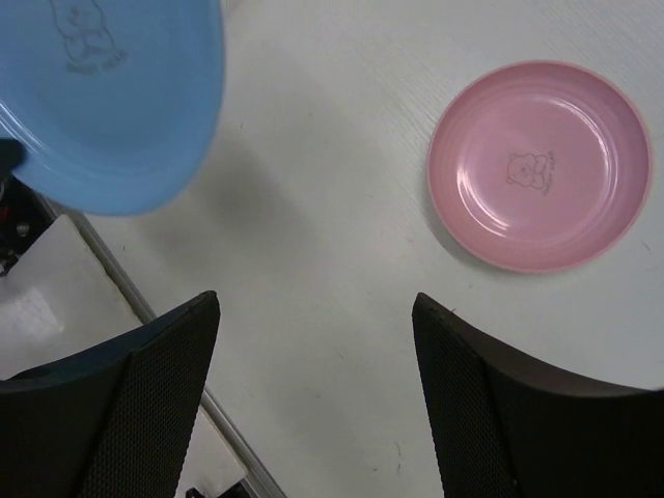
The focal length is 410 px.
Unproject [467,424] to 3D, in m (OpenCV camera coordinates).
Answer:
(0.030, 0.037, 0.089)

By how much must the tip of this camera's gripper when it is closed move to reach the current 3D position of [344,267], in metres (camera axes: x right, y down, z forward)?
(0.020, -0.003, 0.304)

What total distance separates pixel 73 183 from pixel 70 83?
6.0 centimetres

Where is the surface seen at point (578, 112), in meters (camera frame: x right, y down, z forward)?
(0.243, -0.141, 0.397)

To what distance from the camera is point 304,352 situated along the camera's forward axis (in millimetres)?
464

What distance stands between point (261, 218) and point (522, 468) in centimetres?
43.2

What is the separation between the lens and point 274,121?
472 mm

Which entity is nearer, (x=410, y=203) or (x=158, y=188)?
(x=158, y=188)

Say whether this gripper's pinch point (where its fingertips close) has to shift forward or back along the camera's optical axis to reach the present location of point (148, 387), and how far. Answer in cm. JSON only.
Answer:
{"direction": "back", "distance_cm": 5.7}

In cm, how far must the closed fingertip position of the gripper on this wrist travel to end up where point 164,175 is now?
13.3

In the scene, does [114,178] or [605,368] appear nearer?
[114,178]

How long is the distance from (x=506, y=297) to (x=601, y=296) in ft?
0.29

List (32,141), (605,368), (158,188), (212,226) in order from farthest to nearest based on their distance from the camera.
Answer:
1. (212,226)
2. (605,368)
3. (32,141)
4. (158,188)

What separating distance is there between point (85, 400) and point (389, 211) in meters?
0.39

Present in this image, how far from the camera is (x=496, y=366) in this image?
81 mm

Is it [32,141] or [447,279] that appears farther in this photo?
[447,279]

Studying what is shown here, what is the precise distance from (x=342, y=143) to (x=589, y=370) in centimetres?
34.5

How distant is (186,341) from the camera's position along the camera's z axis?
11.5cm

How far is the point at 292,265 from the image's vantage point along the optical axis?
46.7 cm

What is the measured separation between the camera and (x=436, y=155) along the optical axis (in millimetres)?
413

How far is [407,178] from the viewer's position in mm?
437

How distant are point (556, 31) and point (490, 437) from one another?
0.46m

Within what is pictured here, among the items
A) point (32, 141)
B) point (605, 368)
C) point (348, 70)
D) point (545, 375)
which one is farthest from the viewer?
point (348, 70)

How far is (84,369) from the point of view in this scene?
0.08 m

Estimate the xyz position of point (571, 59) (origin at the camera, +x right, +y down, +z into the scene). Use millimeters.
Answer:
(238, -195, 400)

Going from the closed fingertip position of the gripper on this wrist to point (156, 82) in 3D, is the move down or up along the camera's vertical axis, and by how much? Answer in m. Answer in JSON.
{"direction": "up", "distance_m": 0.115}

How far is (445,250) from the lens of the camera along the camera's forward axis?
42.9 centimetres
